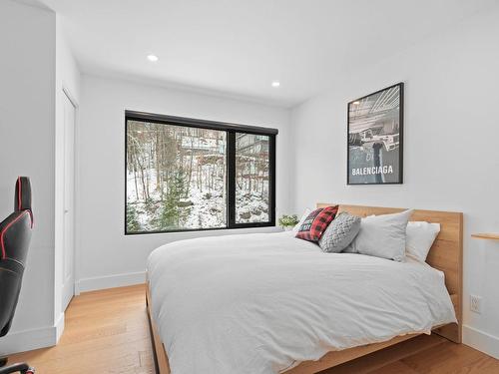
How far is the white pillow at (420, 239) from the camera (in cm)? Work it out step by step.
Opposite edges: (422, 221), (422, 263)
True size ≈ 34.2 cm
Size in the image = 263 - 221 = 42 px
Focal length ≈ 270 px
Distance = focal length × true size / size in the image = 270 × 34.2 / 42 = 219.9 cm
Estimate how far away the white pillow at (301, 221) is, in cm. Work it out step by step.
Opposite edges: (310, 208), (293, 231)
True size ≈ 32.6 cm
Size in the image = √((310 - 293)² + (231 - 208)²) = 29 px
Distance = focal length × true size / size in the image = 270 × 32.6 / 29 = 303.5 cm
